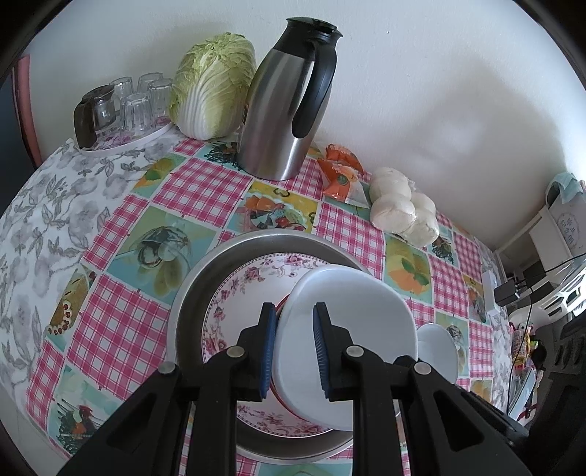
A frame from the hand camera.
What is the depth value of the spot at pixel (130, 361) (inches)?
Approx. 6.8 inches

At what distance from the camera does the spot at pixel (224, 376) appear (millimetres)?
Approx. 66 millimetres

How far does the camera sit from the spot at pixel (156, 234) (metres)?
Approx. 0.256 metres

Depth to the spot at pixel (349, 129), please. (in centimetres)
Approx. 44.8 centimetres

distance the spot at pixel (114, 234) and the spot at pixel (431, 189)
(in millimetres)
Approx. 695 millimetres

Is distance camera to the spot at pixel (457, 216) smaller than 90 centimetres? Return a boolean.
True

